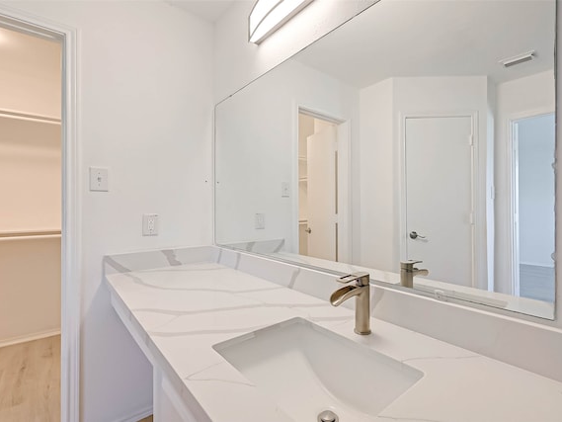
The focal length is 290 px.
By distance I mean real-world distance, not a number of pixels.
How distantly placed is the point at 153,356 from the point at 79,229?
856mm

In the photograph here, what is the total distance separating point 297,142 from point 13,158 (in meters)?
2.39

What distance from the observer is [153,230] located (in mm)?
1501

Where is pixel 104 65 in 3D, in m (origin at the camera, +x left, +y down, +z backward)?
(0.83, -0.68, -1.36)

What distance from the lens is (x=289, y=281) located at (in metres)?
1.16

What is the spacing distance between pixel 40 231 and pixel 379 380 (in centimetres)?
268

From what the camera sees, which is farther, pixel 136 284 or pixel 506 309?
pixel 136 284

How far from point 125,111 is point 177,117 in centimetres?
26

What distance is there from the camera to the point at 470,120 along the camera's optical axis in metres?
0.74

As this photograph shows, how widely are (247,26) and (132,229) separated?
1169 millimetres

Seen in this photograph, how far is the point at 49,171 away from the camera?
2.44 meters

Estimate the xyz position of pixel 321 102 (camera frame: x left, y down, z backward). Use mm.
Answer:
(-161, -432, -1152)

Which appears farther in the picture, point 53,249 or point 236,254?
point 53,249

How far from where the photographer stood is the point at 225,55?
1.62 meters

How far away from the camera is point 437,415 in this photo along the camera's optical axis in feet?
1.49

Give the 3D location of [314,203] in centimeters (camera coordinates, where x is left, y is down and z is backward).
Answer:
(-14, -3, -121)

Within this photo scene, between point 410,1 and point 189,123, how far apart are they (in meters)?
1.20

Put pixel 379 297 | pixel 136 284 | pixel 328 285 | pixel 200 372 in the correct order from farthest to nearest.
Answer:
pixel 136 284
pixel 328 285
pixel 379 297
pixel 200 372

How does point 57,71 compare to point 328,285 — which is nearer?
point 328,285

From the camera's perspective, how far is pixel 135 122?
1451mm

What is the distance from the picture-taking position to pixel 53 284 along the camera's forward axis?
2.50 m

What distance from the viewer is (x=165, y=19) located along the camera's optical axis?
155cm

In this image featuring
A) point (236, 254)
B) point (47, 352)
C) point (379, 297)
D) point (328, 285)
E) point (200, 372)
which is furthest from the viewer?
point (47, 352)
